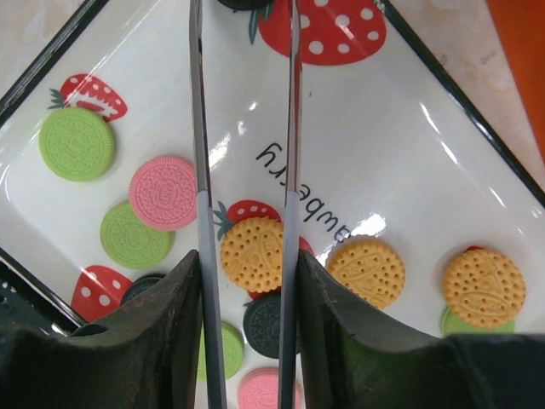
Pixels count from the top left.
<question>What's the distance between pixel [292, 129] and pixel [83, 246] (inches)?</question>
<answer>~6.0 inches</answer>
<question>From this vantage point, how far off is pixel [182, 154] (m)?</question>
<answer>Somewhere near 0.224 metres.</answer>
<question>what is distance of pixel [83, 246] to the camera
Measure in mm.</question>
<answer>234 millimetres.</answer>
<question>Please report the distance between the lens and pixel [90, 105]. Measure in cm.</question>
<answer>Pixel [90, 105] sits about 21.6 centimetres away.</answer>
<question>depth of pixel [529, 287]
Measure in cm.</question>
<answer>I'd estimate 24.4 centimetres.</answer>
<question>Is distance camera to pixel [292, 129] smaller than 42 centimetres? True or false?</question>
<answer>true</answer>
